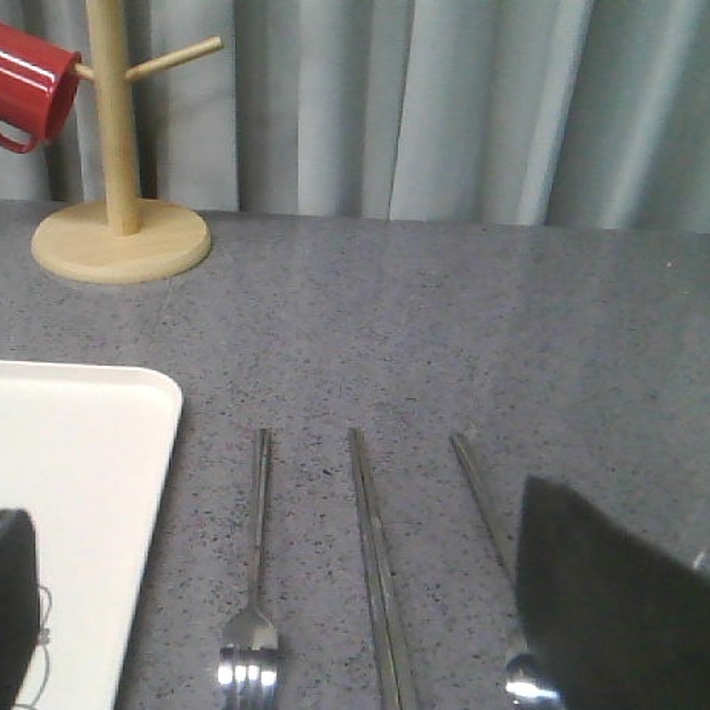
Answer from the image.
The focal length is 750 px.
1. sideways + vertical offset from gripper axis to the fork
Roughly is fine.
You'd go 13 millimetres to the left and 163 millimetres down.
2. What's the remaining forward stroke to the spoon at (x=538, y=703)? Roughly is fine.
Looks like 144 millimetres.
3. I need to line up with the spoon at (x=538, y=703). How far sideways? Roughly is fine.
About 106 millimetres to the right, I think.
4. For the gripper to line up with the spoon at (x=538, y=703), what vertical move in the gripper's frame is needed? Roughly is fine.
173 millimetres down relative to the gripper axis.
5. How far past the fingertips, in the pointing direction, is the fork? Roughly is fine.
160 millimetres from the fingertips.
